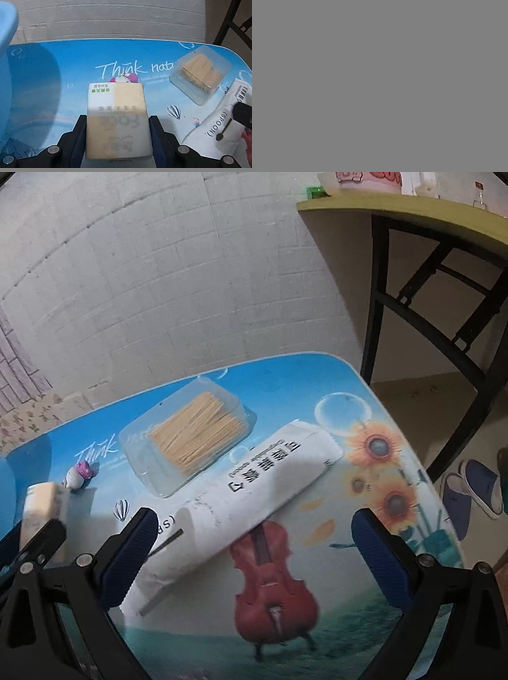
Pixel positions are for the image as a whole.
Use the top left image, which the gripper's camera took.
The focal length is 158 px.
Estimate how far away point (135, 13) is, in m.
0.65
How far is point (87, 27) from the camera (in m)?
0.68
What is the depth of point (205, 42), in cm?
78.8
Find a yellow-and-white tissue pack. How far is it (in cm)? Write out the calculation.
Position in the image: (116, 118)
Endpoints: (87, 121), (148, 120)
Apparent size = sqrt((148 - 87)^2 + (121 - 120)^2) = 61 px
Actual size ≈ 4.5 cm
Distance from the camera = focal length * actual size / apparent size = 158 * 4.5 / 61 = 11.7 cm
